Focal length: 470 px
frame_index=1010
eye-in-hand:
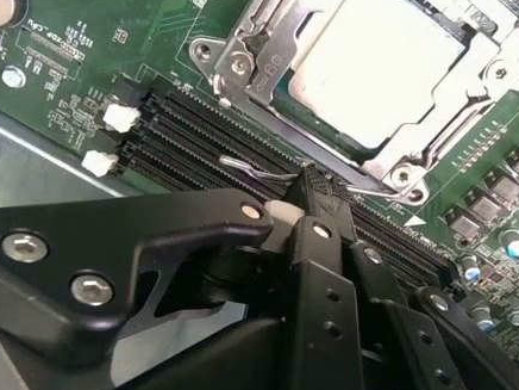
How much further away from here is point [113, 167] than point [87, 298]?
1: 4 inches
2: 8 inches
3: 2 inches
1
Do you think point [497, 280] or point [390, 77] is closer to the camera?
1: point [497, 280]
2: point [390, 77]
2
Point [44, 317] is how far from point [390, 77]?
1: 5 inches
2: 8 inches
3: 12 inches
1
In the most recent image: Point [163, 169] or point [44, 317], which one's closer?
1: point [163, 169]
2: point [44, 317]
2
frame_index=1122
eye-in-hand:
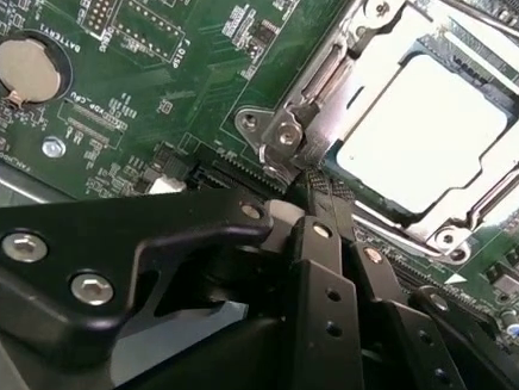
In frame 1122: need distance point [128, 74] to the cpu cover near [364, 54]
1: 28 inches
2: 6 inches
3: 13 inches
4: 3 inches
4
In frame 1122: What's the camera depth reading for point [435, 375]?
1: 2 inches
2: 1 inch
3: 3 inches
3
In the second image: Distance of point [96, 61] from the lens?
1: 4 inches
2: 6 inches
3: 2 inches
2
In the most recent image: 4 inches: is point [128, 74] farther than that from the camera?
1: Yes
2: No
1
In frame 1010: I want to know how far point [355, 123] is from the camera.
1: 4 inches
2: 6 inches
2
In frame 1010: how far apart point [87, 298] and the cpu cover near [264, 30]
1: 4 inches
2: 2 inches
1
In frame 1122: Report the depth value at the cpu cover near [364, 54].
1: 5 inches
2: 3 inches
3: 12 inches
1
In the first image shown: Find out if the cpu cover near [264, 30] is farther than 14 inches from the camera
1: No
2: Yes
1
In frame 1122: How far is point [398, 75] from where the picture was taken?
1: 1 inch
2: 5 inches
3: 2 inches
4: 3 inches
2
